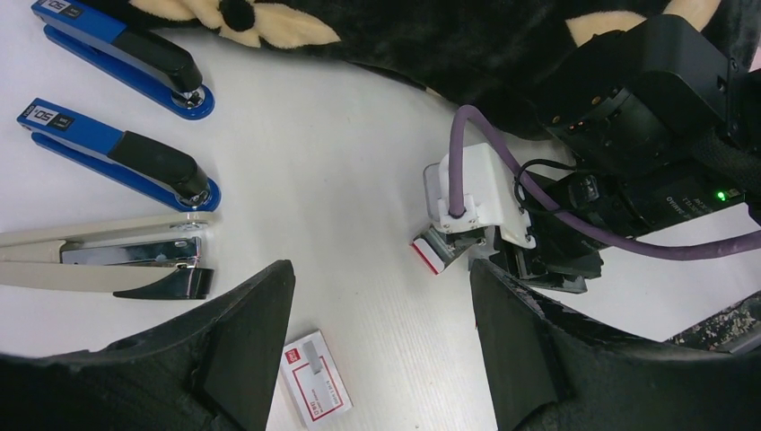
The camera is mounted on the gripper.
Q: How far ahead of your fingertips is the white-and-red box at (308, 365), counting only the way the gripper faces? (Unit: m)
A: Around 0.025 metres forward.
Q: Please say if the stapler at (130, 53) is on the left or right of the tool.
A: Left, as far as I can tell.
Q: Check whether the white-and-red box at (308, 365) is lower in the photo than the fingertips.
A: Yes.
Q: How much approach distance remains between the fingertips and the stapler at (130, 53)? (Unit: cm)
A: Something like 21.3 centimetres.
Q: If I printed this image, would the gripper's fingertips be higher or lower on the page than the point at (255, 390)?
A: In the image, the gripper's fingertips appear higher than the point at (255, 390).
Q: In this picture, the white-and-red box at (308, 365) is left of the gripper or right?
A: Left, no doubt.
